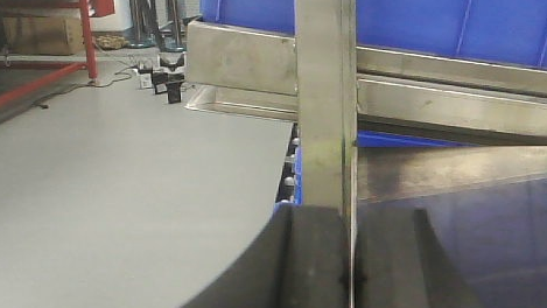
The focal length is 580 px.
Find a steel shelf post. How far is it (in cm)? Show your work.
Position in the image: (323, 33)
Edges: (297, 39), (355, 39)
Apparent size = 355 - 297 = 58 px
Physical size ≈ 6.0 cm
Depth = focal length × physical size / apparent size = 580 × 6.0 / 58 = 60.0 cm
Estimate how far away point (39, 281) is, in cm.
152.0
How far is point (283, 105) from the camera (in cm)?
65.7
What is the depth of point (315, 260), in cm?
9.6
